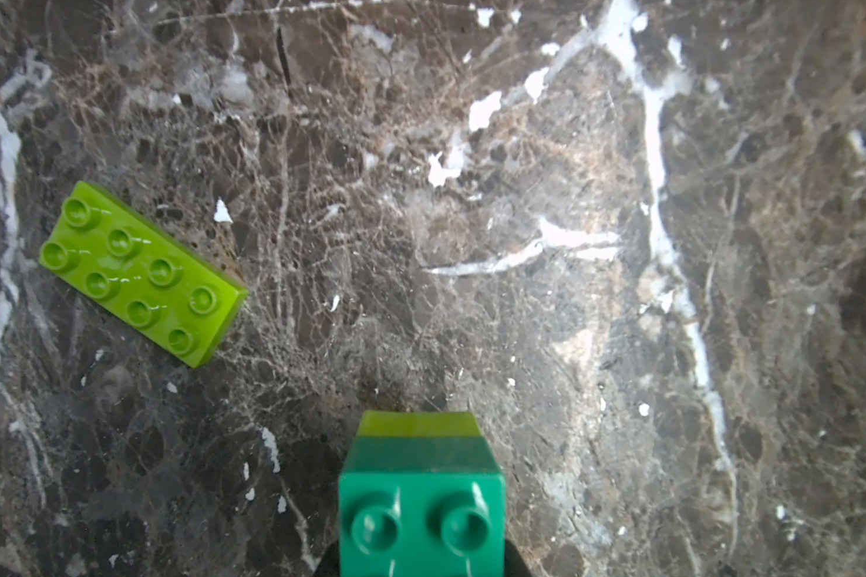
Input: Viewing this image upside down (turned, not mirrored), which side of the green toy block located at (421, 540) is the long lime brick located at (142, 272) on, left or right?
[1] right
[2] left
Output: 1
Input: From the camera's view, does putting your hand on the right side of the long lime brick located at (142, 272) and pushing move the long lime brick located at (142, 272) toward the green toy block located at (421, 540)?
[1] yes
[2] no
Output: 2
